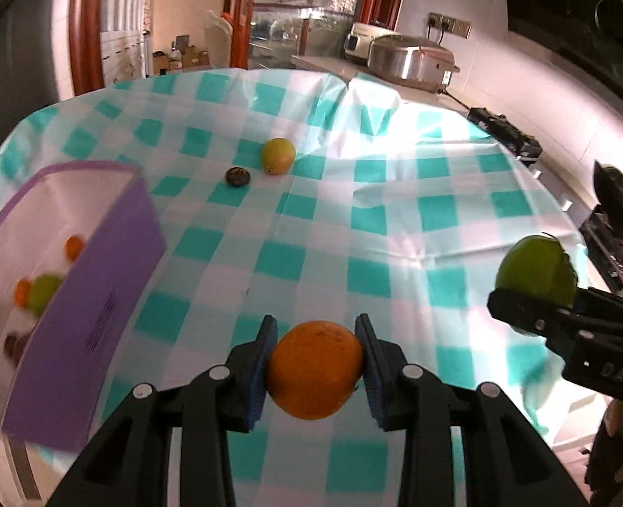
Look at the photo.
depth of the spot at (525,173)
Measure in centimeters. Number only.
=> 30.3
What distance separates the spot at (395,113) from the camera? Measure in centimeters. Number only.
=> 41.5
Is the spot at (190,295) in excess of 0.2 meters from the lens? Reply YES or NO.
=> YES
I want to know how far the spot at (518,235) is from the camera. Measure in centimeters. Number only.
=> 26.2
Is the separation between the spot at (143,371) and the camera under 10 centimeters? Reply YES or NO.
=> NO
